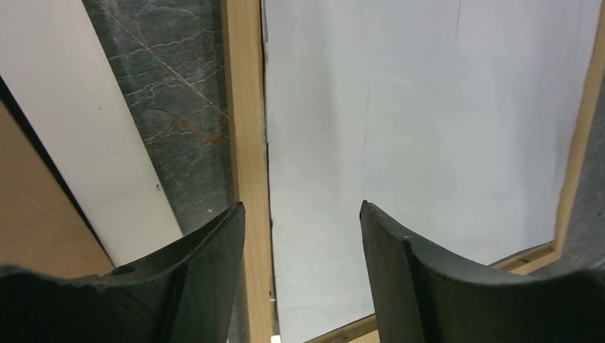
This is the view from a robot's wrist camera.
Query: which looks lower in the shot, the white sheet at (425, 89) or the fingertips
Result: the fingertips
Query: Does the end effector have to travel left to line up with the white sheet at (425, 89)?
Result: no
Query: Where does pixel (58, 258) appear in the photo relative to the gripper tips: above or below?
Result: below
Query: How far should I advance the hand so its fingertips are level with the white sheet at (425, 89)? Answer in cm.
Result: ~12.7 centimetres
